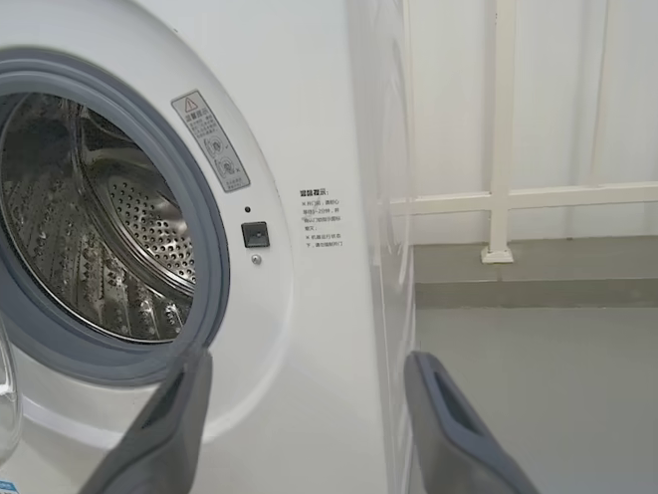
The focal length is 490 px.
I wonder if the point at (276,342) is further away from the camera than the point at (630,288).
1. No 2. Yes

1.

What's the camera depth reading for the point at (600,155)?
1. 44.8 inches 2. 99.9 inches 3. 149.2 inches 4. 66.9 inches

1.

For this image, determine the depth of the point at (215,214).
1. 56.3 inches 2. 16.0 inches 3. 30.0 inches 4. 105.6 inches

2.

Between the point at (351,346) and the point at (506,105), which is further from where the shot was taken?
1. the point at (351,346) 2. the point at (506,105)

2.

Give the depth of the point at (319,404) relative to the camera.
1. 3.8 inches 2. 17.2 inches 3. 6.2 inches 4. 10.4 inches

2.

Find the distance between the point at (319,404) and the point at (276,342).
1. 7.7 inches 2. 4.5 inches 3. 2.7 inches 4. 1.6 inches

3.

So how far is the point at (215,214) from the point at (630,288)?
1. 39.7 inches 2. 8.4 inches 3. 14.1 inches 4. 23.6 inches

1.

